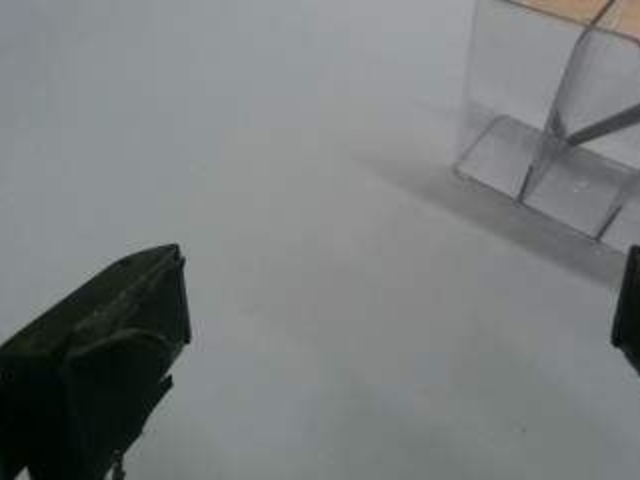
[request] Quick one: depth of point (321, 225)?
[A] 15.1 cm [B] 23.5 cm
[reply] B
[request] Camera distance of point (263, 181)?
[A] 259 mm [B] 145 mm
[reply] A
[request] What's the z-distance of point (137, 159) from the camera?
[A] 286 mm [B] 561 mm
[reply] A
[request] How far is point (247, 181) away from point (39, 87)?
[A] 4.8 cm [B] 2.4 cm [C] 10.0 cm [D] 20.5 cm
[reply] D
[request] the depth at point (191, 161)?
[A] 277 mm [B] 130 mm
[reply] A
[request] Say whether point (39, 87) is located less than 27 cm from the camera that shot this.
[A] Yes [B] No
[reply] B
